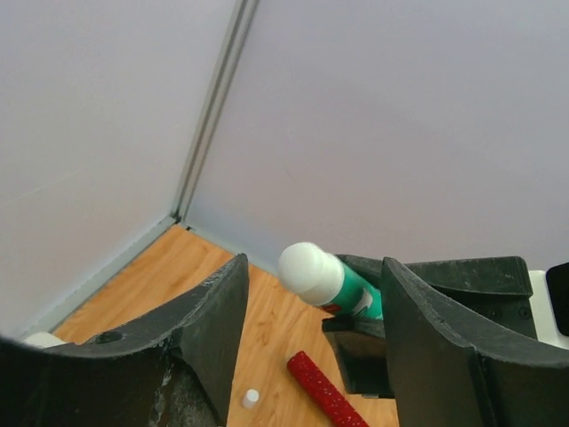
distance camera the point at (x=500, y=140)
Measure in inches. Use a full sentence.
The depth of the point at (x=500, y=140) is 26.2 inches.
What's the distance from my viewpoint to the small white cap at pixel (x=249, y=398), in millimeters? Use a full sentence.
From the lens, the small white cap at pixel (x=249, y=398) is about 582 millimeters away.
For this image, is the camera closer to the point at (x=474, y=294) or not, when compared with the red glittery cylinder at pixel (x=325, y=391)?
yes
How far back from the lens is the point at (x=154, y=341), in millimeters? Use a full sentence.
In camera coordinates, the point at (x=154, y=341) has a depth of 70 millimeters.
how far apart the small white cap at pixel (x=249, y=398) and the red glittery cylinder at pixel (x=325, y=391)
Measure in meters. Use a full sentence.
The Euclidean distance from the small white cap at pixel (x=249, y=398) to the red glittery cylinder at pixel (x=325, y=391) measures 0.126 meters.
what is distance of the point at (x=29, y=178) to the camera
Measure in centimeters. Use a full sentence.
Looking through the camera, the point at (x=29, y=178) is about 43.3 centimeters away.
